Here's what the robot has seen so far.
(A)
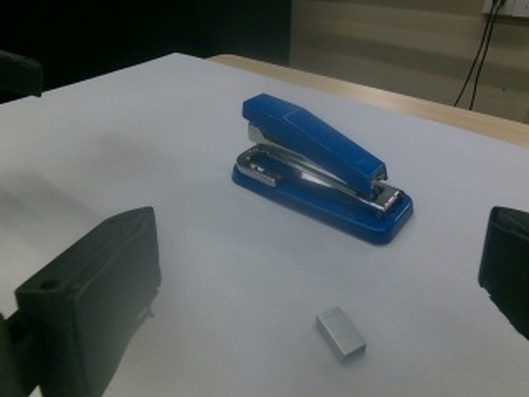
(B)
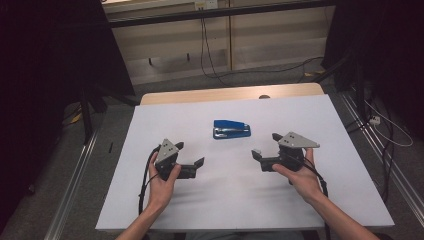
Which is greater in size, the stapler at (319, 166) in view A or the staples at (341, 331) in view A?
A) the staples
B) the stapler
B) the stapler
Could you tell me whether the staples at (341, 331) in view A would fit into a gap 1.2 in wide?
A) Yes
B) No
A) Yes
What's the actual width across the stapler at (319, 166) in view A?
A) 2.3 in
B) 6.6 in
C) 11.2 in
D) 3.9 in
A) 2.3 in
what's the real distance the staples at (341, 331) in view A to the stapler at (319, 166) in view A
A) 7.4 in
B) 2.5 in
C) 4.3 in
C) 4.3 in
